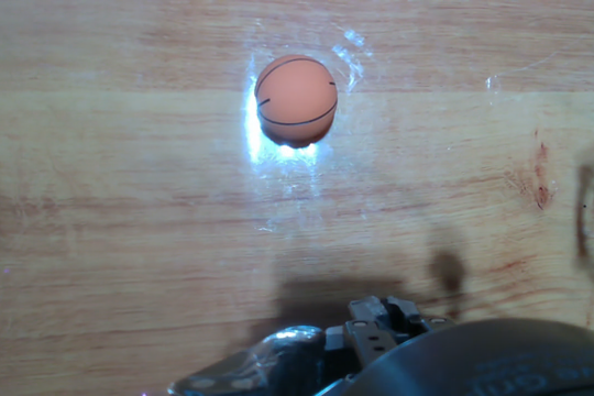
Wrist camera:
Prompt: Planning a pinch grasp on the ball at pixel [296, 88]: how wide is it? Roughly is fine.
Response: 56 mm

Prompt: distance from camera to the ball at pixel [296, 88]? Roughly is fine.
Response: 334 mm

